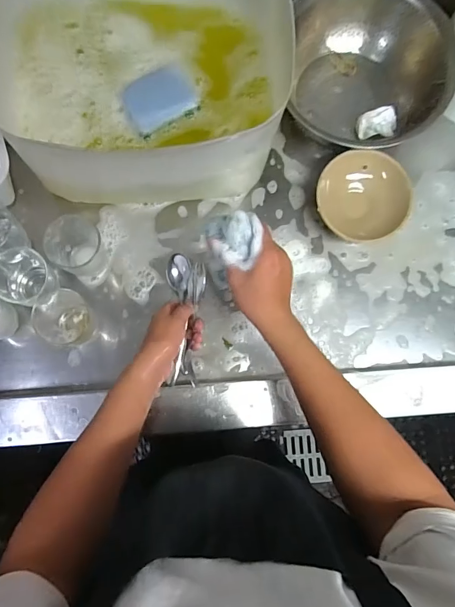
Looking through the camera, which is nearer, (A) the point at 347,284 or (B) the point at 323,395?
(B) the point at 323,395

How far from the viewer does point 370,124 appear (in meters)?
0.658

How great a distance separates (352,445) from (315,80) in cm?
58.9

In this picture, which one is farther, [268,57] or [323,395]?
[268,57]

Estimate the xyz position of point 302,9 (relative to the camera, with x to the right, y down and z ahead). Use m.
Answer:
(0.112, -0.445, 0.643)

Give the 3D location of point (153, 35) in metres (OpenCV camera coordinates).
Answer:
(-0.110, -0.385, 0.591)

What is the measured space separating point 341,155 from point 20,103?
18.10 inches

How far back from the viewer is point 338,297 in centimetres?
63.2

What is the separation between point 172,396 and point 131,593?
0.331 m

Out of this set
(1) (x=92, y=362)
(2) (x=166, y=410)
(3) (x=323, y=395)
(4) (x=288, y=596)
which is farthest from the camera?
(1) (x=92, y=362)

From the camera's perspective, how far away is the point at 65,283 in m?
0.608

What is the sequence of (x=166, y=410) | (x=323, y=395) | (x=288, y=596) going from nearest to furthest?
(x=288, y=596)
(x=323, y=395)
(x=166, y=410)

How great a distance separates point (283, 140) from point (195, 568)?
0.633 m

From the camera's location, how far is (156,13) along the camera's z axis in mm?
604

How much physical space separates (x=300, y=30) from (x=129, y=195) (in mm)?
373

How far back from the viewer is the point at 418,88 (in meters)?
0.663

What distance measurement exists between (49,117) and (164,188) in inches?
7.11

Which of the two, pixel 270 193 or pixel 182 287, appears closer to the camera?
pixel 182 287

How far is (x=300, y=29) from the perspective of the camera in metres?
0.658

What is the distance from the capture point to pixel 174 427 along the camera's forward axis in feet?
1.877

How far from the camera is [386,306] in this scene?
63.6cm

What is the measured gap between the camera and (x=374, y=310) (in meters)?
0.634

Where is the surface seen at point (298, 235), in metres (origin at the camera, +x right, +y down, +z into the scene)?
(0.113, -0.107, 0.645)
